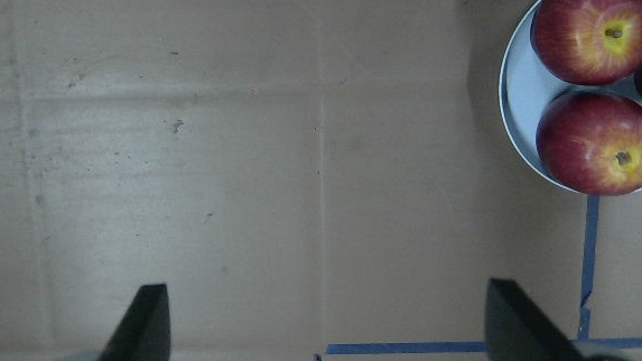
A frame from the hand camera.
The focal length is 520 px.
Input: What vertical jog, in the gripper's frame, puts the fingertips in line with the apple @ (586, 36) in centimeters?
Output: Up: 8.6 cm
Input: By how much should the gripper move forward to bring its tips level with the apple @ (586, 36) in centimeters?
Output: Roughly 20.1 cm
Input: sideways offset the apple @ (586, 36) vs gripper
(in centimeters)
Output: Right: 18.9 cm
